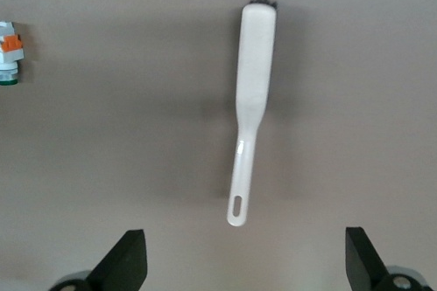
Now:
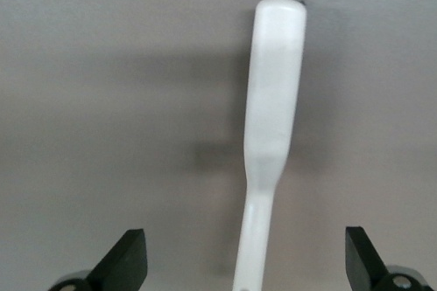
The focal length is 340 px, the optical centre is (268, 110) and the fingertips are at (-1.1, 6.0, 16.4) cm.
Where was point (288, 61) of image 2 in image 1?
[265, 46]
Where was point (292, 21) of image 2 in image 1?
[268, 20]
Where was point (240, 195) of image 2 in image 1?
[232, 136]
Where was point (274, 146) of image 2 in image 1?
[256, 101]
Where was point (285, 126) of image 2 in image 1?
[263, 88]
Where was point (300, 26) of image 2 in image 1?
[273, 23]
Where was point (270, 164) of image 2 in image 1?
[253, 114]
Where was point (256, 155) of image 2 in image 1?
[243, 107]
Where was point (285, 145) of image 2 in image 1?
[264, 100]
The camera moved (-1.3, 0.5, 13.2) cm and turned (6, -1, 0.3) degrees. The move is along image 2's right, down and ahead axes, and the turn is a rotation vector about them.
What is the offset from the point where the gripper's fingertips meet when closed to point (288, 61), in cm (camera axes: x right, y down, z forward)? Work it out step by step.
Same point in image 1: (265, 46)
Lens distortion: small
Corrected for the turn = (265, 46) rotated by (-6, 1, -0.3) degrees = (271, 82)
Shift in y = 82 − 61 = 21 px
Pixels from centre = 82 − 110 = -28 px
Depth = (focal length × move down − pixels from centre × move ahead) / shift = (340 × 0.5 − (-28) × 13.2) / 21 = (170 − (-369.6)) / 21 = 539.6 / 21 = 25.7 cm
Right of the camera = (x − centre x) × depth / focal length = (288 − 268) × 25.7 / 340 = 1.5 cm
Down from the camera = (y − centre y) × depth / focal length = (61 − 110) × 25.7 / 340 = -3.7 cm
Offset = (right, down, depth) − fingertips = (1.5, -3.7, 25.7) − (-1.1, 6.0, 16.4) = (2.6, -9.7, 9.3) cm
Would the fingertips close on that exact spot? no
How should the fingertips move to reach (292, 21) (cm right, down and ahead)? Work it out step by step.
Same point in image 1: (268, 20)
Lens distortion: small
Corrected for the turn = (268, 20) rotated by (-6, 1, -0.3) degrees = (274, 57)
Shift in y = 57 − 21 = 36 px
Pixels from centre = 57 − 110 = -53 px
Depth = (focal length × move down − pixels from centre × move ahead) / shift = (340 × 0.5 − (-53) × 13.2) / 36 = (170 − (-699.6)) / 36 = 869.6 / 36 = 24.2 cm
Right of the camera = (x − centre x) × depth / focal length = (292 − 268) × 24.2 / 340 = 1.7 cm
Down from the camera = (y − centre y) × depth / focal length = (21 − 110) × 24.2 / 340 = -6.3 cm
Offset = (right, down, depth) − fingertips = (1.7, -6.3, 24.2) − (-1.1, 6.0, 16.4) = (2.8, -12.3, 7.8) cm
Would the fingertips close on that exact spot? no
